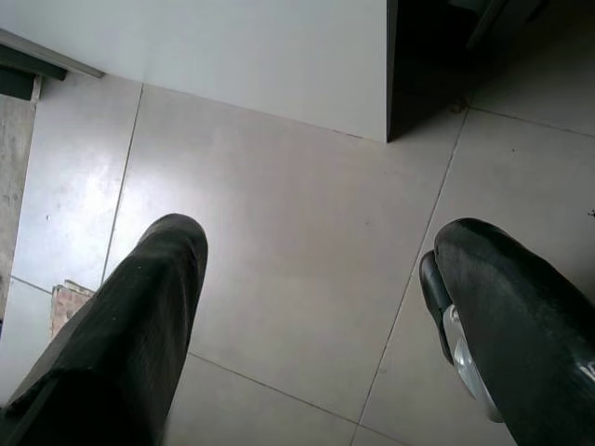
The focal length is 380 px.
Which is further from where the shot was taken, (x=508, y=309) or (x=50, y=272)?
(x=50, y=272)

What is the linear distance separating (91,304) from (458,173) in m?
0.633

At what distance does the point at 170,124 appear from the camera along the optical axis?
2.374 feet

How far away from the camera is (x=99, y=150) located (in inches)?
30.40

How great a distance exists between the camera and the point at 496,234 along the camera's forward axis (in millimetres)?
84

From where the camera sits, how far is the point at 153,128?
734 mm

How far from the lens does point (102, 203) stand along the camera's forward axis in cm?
78.5

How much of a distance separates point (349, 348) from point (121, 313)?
0.680 m

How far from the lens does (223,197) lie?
71.5 centimetres

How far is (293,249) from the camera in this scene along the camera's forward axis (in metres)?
0.695

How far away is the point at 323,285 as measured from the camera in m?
0.690

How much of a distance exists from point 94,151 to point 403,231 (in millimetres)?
639

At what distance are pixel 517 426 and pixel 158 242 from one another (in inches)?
3.15

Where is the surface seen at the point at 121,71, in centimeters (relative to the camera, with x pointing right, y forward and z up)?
(-31.4, 65.3, 26.4)

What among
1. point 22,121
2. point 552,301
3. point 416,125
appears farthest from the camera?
point 22,121

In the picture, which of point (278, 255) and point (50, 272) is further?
point (50, 272)

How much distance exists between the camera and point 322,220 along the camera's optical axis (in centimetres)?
67.6

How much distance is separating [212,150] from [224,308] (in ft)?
1.005

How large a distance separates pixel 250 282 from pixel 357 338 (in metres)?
0.224

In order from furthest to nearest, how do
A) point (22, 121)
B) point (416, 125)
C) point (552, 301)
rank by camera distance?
1. point (22, 121)
2. point (416, 125)
3. point (552, 301)

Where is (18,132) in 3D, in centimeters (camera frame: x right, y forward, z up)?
(-62.1, 82.0, 19.7)

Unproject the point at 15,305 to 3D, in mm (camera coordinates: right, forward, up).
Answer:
(-667, 873, -193)

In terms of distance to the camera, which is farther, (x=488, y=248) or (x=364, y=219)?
(x=364, y=219)
